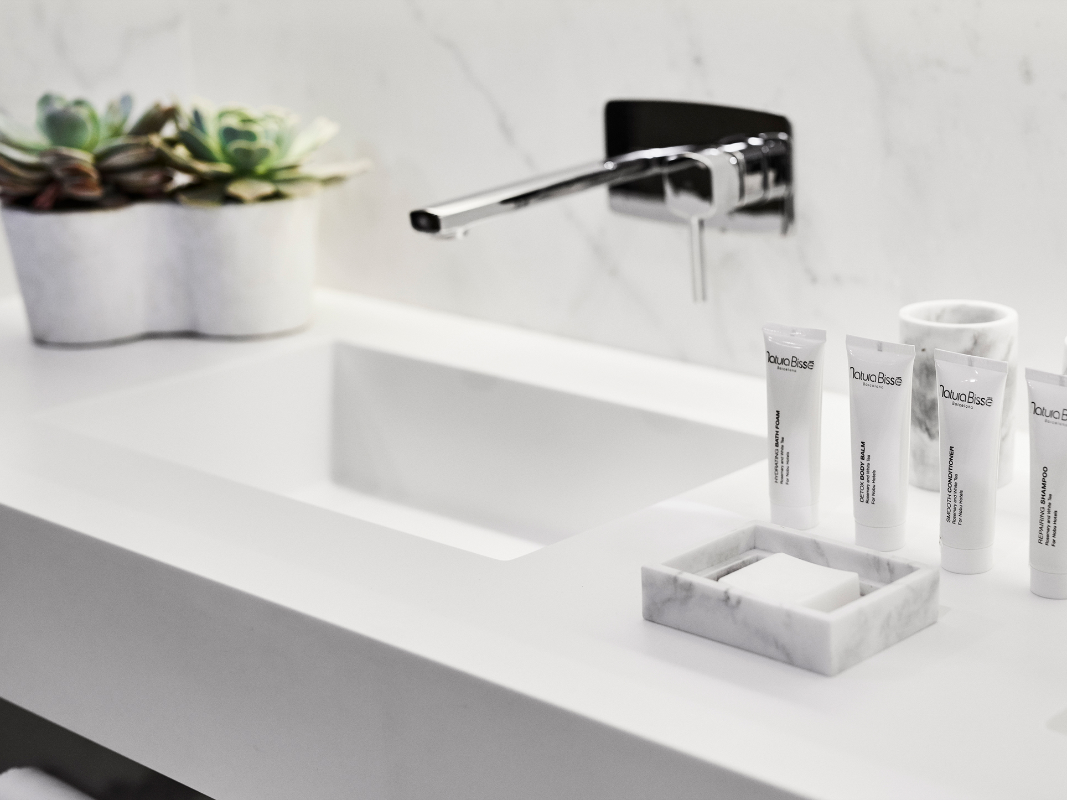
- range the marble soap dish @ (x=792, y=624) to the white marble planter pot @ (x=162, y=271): 0.70 m
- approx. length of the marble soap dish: 0.14 m
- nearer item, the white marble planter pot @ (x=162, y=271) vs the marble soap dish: the marble soap dish
